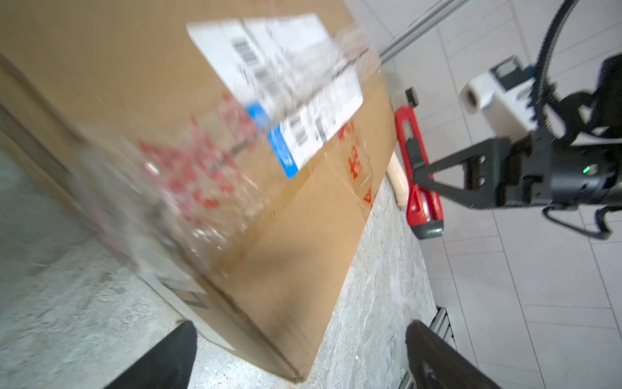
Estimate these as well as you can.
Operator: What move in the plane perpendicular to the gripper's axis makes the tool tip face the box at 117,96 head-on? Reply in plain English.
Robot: 5.2 cm to the left and 8.6 cm up, then it's aligned.
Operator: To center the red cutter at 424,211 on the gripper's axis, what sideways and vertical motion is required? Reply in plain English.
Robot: In the gripper's own frame, pointing the fingers straight at the red cutter at 424,211 calls for a shift of 15.1 cm to the right and 3.2 cm down.
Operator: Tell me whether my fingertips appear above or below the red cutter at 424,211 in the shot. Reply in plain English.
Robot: The fingertips appear below the red cutter at 424,211 in the shot.
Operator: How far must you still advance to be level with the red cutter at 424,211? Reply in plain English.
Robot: Something like 16.6 cm.
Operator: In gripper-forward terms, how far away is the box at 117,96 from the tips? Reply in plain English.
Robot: The box at 117,96 is 0.9 cm ahead.
